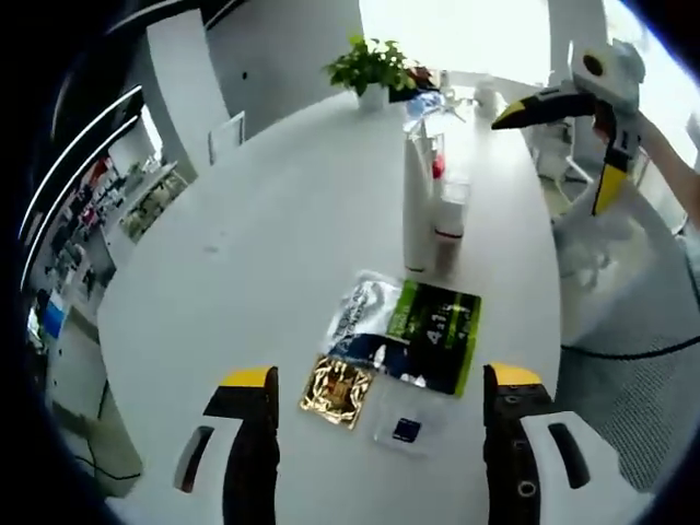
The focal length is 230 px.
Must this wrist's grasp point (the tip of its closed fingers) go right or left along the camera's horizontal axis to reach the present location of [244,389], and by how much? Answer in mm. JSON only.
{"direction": "left", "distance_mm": 52}

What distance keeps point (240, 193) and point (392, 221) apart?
429 mm

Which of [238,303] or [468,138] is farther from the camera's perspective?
[468,138]

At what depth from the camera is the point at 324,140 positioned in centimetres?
63.9

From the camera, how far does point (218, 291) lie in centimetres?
31.5

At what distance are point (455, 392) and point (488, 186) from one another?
36.6 cm

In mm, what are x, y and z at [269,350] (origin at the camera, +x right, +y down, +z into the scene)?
(-123, 98, 247)

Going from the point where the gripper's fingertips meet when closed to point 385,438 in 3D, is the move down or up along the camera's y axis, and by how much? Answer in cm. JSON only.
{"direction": "down", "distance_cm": 10.9}

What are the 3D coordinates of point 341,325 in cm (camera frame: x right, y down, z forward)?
(-3.5, 6.4, 25.6)

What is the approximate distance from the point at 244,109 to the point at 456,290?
3.212 metres

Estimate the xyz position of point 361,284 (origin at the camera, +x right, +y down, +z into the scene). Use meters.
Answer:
(-0.013, 0.020, 0.287)

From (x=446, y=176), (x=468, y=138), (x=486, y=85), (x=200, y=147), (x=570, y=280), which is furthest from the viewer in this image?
(x=200, y=147)

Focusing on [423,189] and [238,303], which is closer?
[423,189]

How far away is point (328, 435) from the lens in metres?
0.182

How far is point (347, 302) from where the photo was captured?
274 mm

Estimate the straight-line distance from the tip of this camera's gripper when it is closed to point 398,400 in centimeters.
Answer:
11.1

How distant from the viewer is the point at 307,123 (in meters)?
0.846

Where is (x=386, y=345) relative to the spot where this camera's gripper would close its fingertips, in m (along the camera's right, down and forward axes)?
(0.018, 0.029, 0.109)

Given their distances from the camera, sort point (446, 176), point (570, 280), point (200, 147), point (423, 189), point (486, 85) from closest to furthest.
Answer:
point (423, 189) → point (446, 176) → point (570, 280) → point (486, 85) → point (200, 147)

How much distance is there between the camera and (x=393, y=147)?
53.4cm

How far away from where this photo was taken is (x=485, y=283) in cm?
26.3

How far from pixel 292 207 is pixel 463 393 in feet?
1.346

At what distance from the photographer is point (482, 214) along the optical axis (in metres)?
0.337

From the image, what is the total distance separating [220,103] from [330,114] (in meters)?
2.007

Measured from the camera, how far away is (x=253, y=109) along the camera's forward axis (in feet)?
6.825

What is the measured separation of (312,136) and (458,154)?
50.7 cm

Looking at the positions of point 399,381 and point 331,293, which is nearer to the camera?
point 399,381
